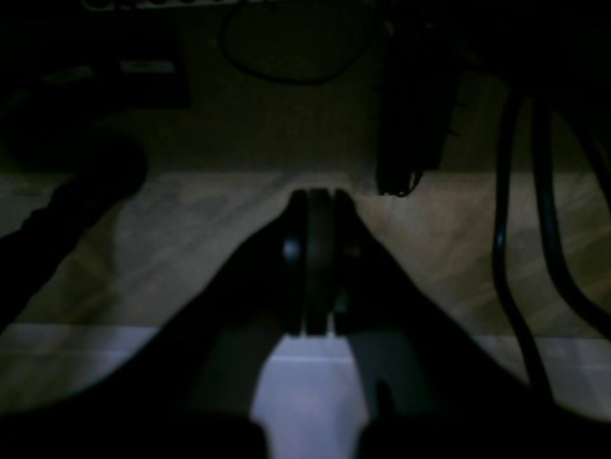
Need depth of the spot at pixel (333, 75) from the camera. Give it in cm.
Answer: Roughly 65.3 cm.
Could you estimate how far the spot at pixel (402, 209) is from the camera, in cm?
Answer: Roughly 84.5 cm.
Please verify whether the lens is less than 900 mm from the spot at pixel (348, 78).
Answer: Yes.
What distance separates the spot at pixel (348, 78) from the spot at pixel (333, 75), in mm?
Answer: Roughly 30 mm.
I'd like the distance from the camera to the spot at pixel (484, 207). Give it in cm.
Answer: Roughly 83.1 cm.
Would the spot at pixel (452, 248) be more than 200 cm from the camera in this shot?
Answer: No.
